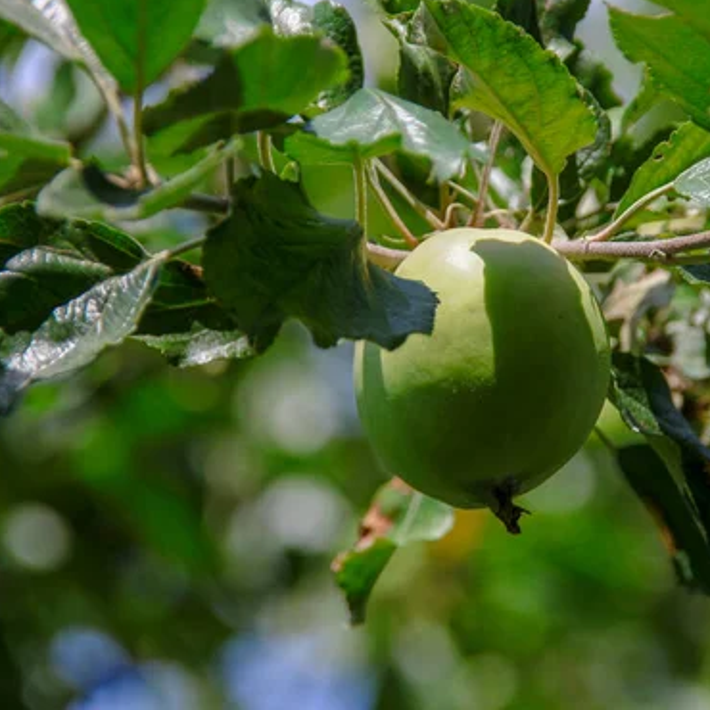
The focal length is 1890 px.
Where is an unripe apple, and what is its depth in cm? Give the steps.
Position in the image: (486, 371)
Endpoints: (440, 497), (536, 240)
Size in the image = sqrt((536 - 440)**2 + (497 - 240)**2) = 274 px
True size ~ 5.7 cm
Distance = focal length * true size / size in the image = 1890 * 5.7 / 274 = 39.3 cm
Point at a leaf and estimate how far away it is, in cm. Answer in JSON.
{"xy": [691, 494], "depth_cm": 45.1}
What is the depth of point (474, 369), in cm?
38.9
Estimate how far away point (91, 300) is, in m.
0.402
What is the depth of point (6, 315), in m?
0.400
